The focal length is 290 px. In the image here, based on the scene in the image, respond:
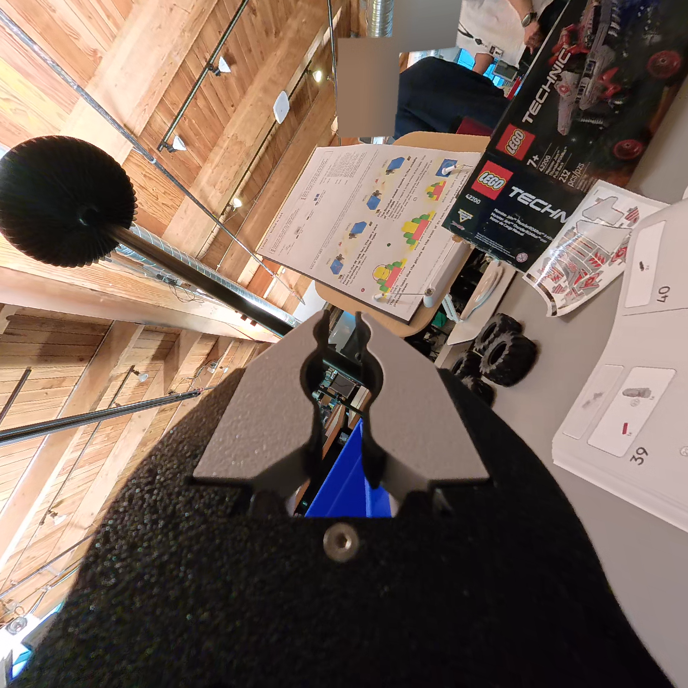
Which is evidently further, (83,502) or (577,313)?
(83,502)

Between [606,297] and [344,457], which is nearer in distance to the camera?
[606,297]

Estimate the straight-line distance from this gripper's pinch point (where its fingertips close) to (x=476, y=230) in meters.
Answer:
0.283

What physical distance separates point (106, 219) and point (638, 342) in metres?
1.290

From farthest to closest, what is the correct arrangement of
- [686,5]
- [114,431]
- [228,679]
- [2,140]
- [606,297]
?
[114,431], [2,140], [686,5], [606,297], [228,679]

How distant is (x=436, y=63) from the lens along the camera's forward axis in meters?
1.447

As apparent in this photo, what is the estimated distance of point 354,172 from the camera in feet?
1.838

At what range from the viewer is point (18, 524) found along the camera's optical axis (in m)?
3.207

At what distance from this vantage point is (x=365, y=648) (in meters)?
0.039

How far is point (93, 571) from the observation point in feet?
0.161

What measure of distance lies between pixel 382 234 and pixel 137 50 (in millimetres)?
2830

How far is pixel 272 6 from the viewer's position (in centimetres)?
304.7

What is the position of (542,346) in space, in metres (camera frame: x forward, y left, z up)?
(0.274, -0.188, -0.003)

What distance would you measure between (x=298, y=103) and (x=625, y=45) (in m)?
5.147

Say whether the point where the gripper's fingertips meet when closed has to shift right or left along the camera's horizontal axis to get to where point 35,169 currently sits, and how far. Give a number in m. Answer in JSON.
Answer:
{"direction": "left", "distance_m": 0.831}

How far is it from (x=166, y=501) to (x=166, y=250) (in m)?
2.841

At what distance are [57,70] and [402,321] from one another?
89.47 inches

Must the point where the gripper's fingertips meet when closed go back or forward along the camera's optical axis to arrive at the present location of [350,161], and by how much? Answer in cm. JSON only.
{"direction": "forward", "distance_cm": 42.4}

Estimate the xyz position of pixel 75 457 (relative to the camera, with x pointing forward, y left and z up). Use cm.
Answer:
(377.5, 351.3, -148.3)

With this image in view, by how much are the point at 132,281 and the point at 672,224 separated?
3.143 meters

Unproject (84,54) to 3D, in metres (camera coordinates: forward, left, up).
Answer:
(1.916, 1.721, 1.921)

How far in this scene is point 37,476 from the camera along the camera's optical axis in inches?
126.80

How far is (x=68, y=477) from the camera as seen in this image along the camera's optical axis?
152.11 inches

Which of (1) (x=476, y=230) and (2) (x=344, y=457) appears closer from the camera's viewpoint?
(1) (x=476, y=230)

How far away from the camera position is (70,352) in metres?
2.967

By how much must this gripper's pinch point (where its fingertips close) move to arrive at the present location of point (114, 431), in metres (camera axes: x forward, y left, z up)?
(4.096, 3.378, -1.299)

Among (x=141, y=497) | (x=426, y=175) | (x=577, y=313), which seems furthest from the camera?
(x=426, y=175)
